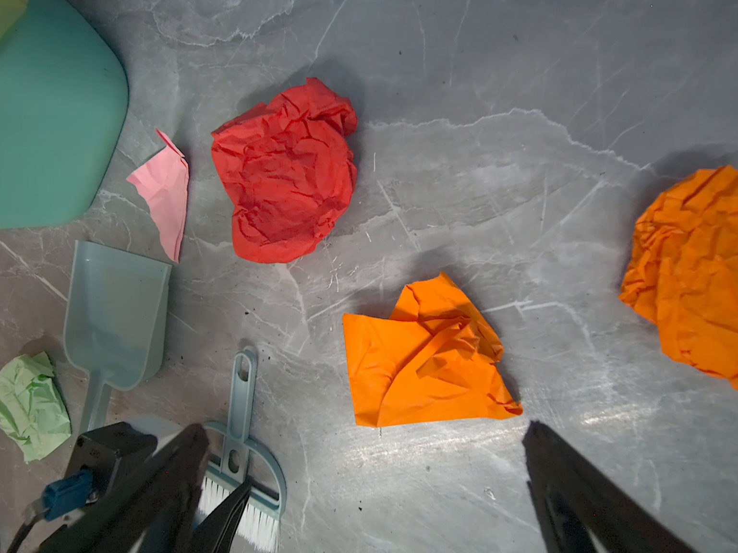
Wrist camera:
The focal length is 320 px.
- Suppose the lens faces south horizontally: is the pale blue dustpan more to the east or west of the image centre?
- east
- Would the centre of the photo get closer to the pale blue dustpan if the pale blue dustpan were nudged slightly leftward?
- no
